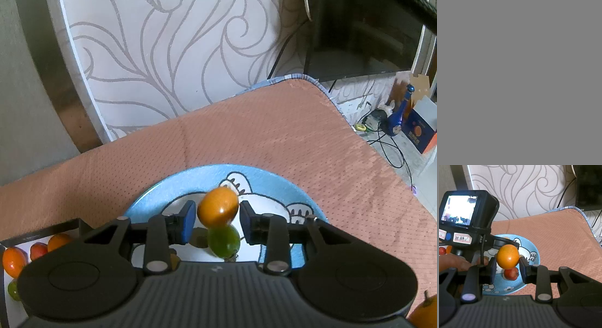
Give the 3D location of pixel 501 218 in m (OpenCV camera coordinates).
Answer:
(-0.093, -0.143, 0.634)

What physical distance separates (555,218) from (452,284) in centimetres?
49.3

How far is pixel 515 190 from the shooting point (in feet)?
1.781

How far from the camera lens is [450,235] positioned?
153mm

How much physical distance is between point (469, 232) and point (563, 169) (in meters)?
0.541

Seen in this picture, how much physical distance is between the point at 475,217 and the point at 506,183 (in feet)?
1.450

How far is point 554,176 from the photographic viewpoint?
51.2cm

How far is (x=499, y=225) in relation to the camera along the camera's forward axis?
49.8 centimetres

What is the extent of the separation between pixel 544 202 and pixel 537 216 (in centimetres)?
11.5

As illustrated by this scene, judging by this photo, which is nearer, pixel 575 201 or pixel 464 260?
pixel 464 260

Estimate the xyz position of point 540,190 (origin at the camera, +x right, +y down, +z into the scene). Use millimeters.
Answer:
(95, -257, 552)

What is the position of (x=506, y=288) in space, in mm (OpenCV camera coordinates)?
(-30, 98, 285)

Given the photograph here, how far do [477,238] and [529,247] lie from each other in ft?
0.737

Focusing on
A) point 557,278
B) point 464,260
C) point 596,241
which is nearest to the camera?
point 557,278

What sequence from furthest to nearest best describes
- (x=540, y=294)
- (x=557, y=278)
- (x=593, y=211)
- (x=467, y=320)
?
(x=593, y=211)
(x=557, y=278)
(x=540, y=294)
(x=467, y=320)

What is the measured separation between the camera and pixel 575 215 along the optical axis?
513 millimetres

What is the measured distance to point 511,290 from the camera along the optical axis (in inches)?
10.77

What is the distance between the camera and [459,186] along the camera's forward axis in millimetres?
441

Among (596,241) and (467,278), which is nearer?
(467,278)

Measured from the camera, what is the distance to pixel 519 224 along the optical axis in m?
0.488

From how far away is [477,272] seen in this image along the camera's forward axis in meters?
0.084

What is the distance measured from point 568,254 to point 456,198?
12.42 inches

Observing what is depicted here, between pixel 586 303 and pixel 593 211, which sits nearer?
pixel 586 303
